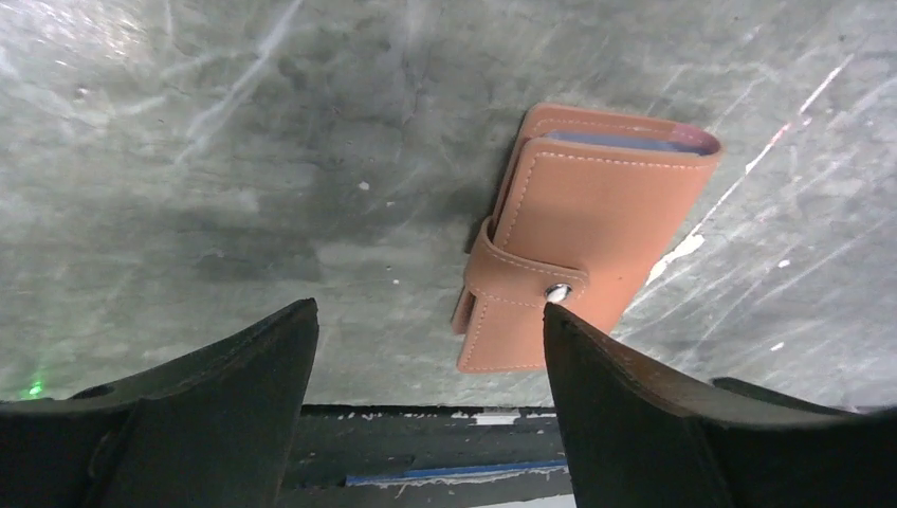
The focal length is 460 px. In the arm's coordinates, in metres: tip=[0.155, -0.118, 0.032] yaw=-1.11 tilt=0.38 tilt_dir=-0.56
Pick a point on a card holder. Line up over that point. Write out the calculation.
Card holder: pixel (608, 174)
Going straight down, the gripper lands at: (408, 261)
Gap right in the image ~ 0.056 m
Gap up in the image ~ 0.041 m
Image right, in the arm's axes = (cos(yaw), sin(yaw)) = (cos(-1.11), sin(-1.11)) = (0.445, -0.896)
Image up, in the arm's axes = (-sin(yaw), cos(yaw)) = (0.896, 0.445)
Move = gap right * image right + gap up * image up = 0.056 * (0.445, -0.896) + 0.041 * (0.896, 0.445) = (0.062, -0.032) m
Goal = tip + move = (0.155, -0.118) + (0.062, -0.032) = (0.217, -0.150) m
Distance to move = sqrt(0.062**2 + (-0.032)**2) = 0.070 m
Lined up before moving (within 0.02 m)? 0.070 >= 0.02, so no
